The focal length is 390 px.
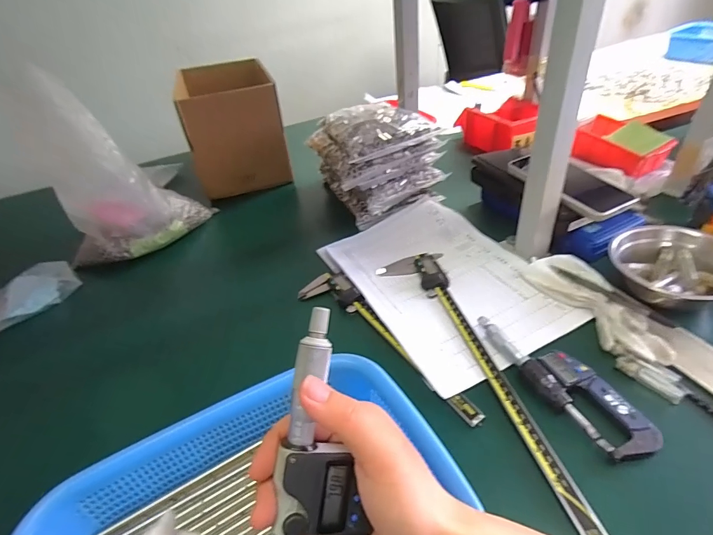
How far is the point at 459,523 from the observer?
0.190m

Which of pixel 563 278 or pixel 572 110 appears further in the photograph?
pixel 563 278

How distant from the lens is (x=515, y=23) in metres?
0.695

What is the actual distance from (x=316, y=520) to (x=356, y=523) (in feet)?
0.073

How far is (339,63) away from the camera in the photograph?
1532mm

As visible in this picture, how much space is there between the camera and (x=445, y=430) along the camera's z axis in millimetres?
360

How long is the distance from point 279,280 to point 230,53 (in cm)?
91.4

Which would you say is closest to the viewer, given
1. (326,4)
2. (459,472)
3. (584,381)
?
(459,472)

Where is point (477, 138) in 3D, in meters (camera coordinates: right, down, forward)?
(0.239, -0.255, 0.778)

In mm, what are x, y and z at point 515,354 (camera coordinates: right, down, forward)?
(161, 89, 400)

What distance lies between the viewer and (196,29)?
125.7 cm

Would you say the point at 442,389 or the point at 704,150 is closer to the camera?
the point at 442,389

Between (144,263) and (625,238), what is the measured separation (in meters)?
0.689

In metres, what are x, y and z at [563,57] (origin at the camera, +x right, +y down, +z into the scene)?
(0.198, -0.200, 0.376)

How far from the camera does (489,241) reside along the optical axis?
1.832ft

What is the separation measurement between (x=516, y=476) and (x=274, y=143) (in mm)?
639

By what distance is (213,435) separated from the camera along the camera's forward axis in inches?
13.12

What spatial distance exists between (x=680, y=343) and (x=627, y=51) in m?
1.176

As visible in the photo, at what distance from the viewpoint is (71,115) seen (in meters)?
0.507

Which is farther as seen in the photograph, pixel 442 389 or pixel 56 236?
pixel 56 236

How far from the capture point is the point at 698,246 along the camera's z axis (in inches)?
17.42

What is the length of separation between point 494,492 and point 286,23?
1570 mm

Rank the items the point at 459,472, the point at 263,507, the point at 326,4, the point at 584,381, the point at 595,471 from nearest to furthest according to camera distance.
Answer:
the point at 263,507 → the point at 459,472 → the point at 595,471 → the point at 584,381 → the point at 326,4
